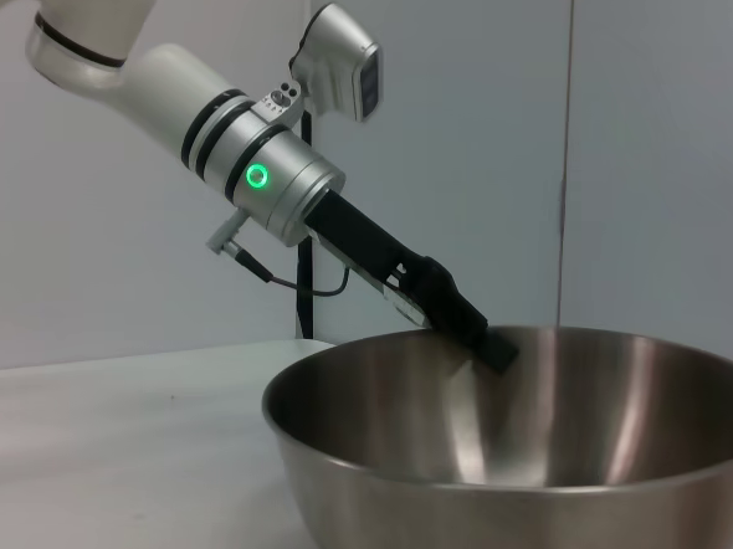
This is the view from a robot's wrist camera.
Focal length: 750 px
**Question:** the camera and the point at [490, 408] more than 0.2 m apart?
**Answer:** Yes.

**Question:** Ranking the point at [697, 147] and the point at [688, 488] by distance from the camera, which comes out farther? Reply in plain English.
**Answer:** Comparing the point at [697, 147] with the point at [688, 488], the object at greater depth is the point at [697, 147].

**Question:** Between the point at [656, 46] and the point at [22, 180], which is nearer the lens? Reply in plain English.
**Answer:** From the camera's viewpoint, the closer of the point at [22, 180] and the point at [656, 46] is the point at [656, 46].

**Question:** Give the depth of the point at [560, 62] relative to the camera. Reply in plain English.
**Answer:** The point at [560, 62] lies at roughly 0.648 m from the camera.

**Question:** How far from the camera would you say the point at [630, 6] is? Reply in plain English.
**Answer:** The point at [630, 6] lies at roughly 0.593 m from the camera.

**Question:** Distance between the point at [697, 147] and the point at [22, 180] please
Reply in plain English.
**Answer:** The estimated distance from the point at [22, 180] to the point at [697, 147] is 0.625 m.

